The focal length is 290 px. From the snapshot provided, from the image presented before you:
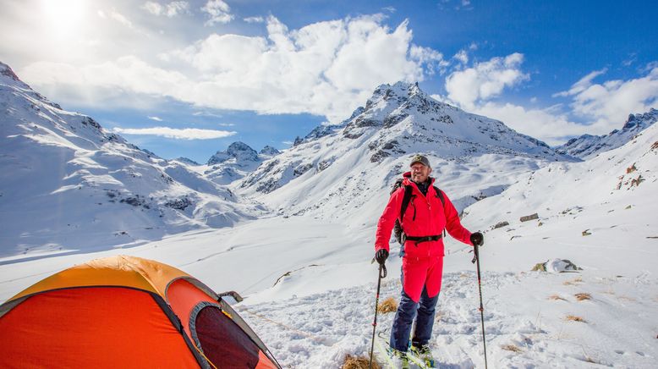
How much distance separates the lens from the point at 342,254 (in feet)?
119

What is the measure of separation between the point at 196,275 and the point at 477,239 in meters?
35.9

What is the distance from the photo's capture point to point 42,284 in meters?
3.55

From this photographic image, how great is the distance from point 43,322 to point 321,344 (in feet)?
13.1

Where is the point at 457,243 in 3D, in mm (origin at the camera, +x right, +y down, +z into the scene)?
(13780, 6322, 31609)

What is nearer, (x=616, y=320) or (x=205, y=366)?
(x=205, y=366)

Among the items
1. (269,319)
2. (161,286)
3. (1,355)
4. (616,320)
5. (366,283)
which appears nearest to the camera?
(1,355)

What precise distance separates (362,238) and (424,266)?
42.8 meters

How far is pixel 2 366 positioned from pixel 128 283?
47.0 inches

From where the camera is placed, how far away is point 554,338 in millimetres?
4672

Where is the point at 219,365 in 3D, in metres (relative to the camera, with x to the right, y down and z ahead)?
(-1.40, 2.31, 3.76)

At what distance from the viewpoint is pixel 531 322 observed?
209 inches

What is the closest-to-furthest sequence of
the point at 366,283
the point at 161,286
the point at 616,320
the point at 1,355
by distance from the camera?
the point at 1,355
the point at 161,286
the point at 616,320
the point at 366,283

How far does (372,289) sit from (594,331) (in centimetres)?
560

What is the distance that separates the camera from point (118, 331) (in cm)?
343

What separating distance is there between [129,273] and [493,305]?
23.2ft

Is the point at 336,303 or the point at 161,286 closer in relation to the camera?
the point at 161,286

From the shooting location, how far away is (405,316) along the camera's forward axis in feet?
14.2

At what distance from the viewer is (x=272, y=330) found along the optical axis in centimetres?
636

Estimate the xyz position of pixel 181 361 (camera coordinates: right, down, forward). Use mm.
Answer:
(-1727, 2073, 3439)

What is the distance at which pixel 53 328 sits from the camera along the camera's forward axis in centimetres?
329

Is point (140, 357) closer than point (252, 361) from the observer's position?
Yes

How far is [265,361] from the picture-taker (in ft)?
14.0
